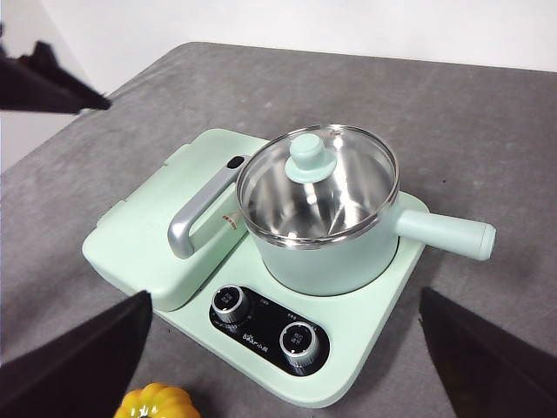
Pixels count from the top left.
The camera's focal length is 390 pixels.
Question: Would a 10 cm slot accommodate the mint-green knob widthwise?
[a] Yes
[b] No
Answer: a

Question: I want to know how far the pumpkin is from the camera.
[a] 17.6 cm
[b] 36.3 cm
Answer: b

Question: Depth reading at the lid at pixel (x=314, y=189)?
[a] 21.2 cm
[b] 35.6 cm
Answer: b

